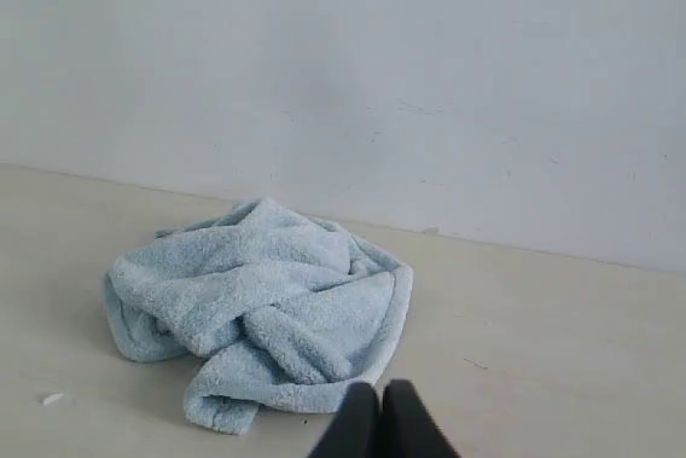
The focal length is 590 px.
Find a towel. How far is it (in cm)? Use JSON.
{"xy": [291, 305], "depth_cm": 47.3}
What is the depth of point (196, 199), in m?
0.81
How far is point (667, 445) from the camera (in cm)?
40.1
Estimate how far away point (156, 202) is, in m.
0.79
